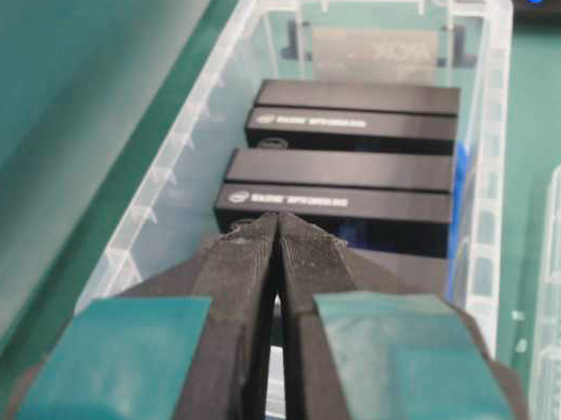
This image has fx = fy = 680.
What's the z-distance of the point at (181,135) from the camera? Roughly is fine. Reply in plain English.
The point at (181,135) lies at roughly 40 cm from the camera.
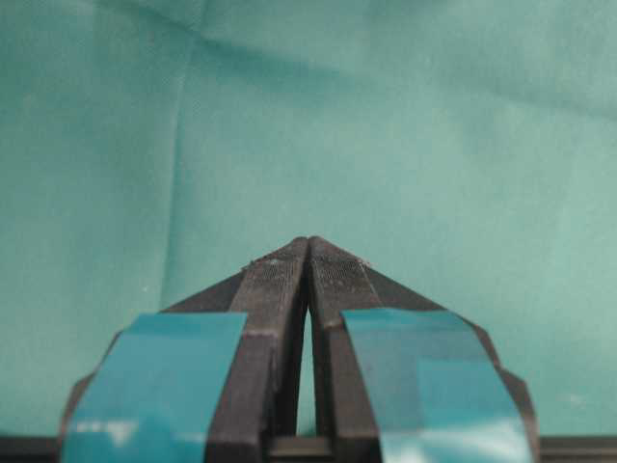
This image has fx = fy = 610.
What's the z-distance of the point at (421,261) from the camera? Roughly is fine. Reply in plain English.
The point at (421,261) lies at roughly 31 cm from the camera.
